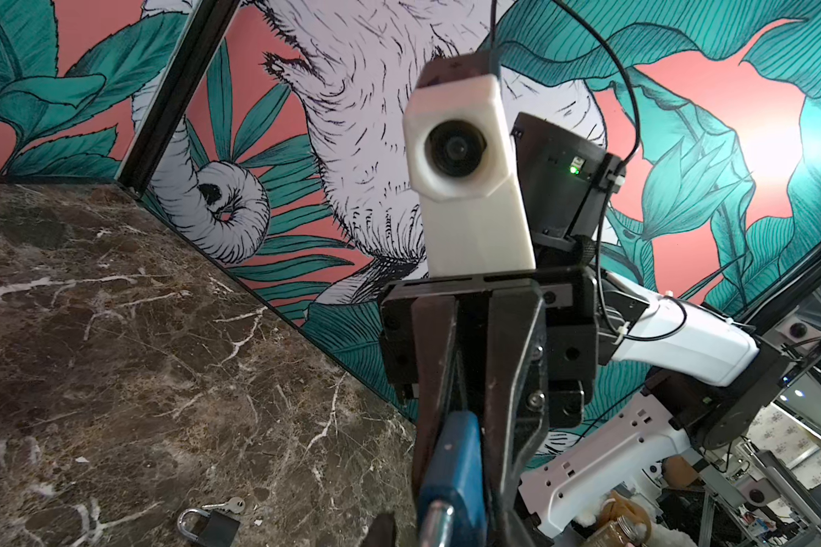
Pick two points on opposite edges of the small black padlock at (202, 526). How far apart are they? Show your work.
Real size ≈ 5.2 cm
Edges: (179, 516), (232, 540)
Size in pixels = √((232 - 179)² + (540 - 516)²) = 58 px
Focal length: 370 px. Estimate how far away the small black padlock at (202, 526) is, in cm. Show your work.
Depth = focal length × real size / size in pixels = 370 × 5.2 / 58 = 33.2 cm
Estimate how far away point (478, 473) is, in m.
0.100
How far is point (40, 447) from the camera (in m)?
0.301
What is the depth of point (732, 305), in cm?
69.7
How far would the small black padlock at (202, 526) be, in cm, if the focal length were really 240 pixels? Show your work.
Depth = focal length × real size / size in pixels = 240 × 5.2 / 58 = 21.5 cm
